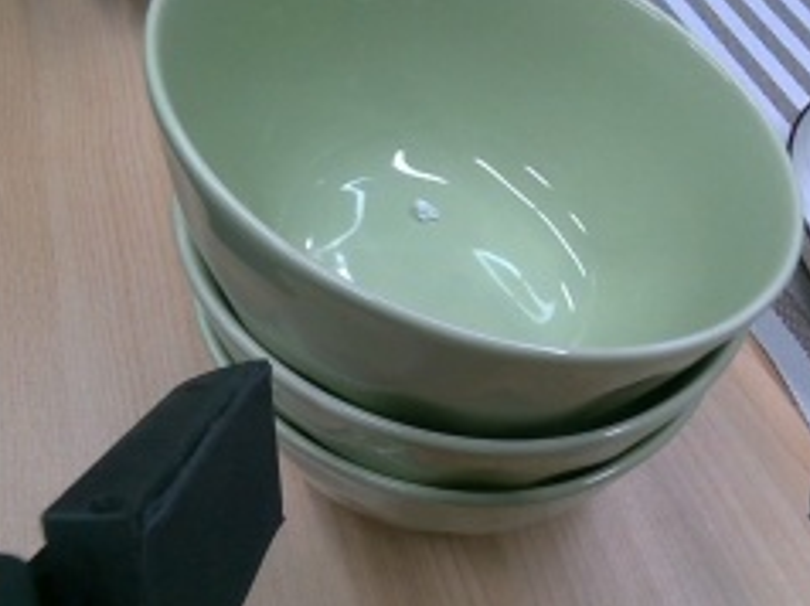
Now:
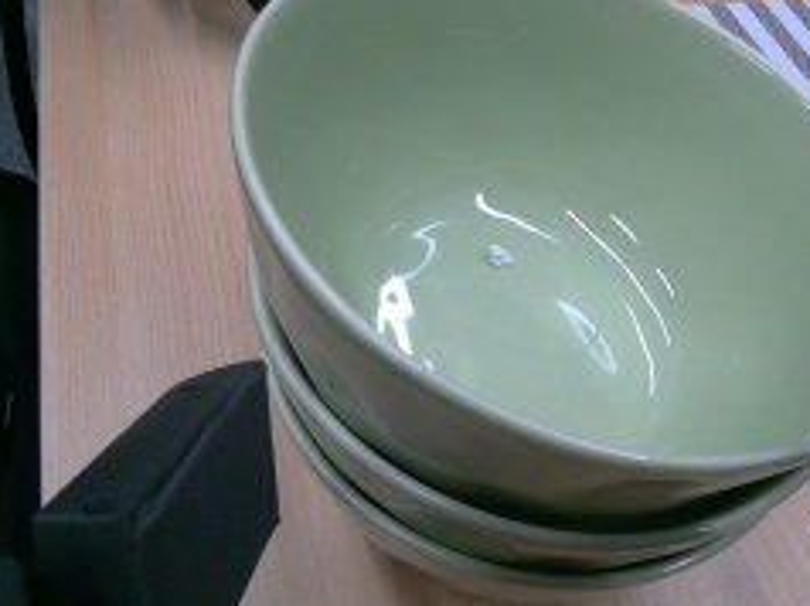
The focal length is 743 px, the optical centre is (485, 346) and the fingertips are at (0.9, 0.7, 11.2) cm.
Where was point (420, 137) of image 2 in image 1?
[343, 96]
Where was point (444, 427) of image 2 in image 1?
[382, 347]
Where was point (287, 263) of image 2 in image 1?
[219, 207]
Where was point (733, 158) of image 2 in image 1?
[639, 107]
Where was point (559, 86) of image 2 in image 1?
[476, 45]
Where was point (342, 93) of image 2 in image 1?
[263, 50]
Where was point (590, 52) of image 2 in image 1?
[503, 12]
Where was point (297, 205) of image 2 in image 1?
[223, 156]
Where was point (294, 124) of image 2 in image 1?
[212, 82]
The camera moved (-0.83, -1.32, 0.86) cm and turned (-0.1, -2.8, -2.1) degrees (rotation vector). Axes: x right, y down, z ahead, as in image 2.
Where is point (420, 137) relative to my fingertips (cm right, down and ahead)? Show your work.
Match in image 1: (343, 96)
Lens distortion: small
Corrected for the turn = (343, 96) rotated by (0.1, 2.8, 2.1) degrees = (389, 92)
Disparity in y = 92 - 137 = -45 px
Pixels from centre = 92 - 346 = -254 px
Depth = (focal length · move down - pixels from centre · move ahead) / disparity = (743 · (-1.32) - (-254) · 0.86) / (-45) = (-980.76 - (-218.44)) / (-45) = -762.32 / (-45) = 16.9 cm
Right of the camera = (x - centre x) · depth / focal length = (420 - 485) · 16.9 / 743 = -1.5 cm
Down from the camera = (y - centre y) · depth / focal length = (137 - 346) · 16.9 / 743 = -4.8 cm
Offset = (right, down, depth) - fingertips = (-1.5, -4.8, 16.9) - (0.9, 0.7, 11.2) = (-2.4, -5.5, 5.7) cm
Would closing now pinch that exact spot? no
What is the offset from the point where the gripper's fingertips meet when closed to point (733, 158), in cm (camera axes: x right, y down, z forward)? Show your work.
Match in image 1: (639, 107)
Lens distortion: small
Corrected for the turn = (639, 107) rotated by (0.1, 2.8, 2.1) degrees = (686, 109)
Disparity in y = 109 - 158 = -49 px
Pixels from centre = 109 - 346 = -237 px
Depth = (focal length · move down - pixels from centre · move ahead) / disparity = (743 · (-1.32) - (-237) · 0.86) / (-49) = (-980.76 - (-203.82)) / (-49) = -776.94 / (-49) = 15.9 cm
Right of the camera = (x - centre x) · depth / focal length = (733 - 485) · 15.9 / 743 = 5.3 cm
Down from the camera = (y - centre y) · depth / focal length = (158 - 346) · 15.9 / 743 = -4.0 cm
Offset = (right, down, depth) - fingertips = (5.3, -4.0, 15.9) - (0.9, 0.7, 11.2) = (4.4, -4.7, 4.7) cm
Would closing now pinch that exact spot? no
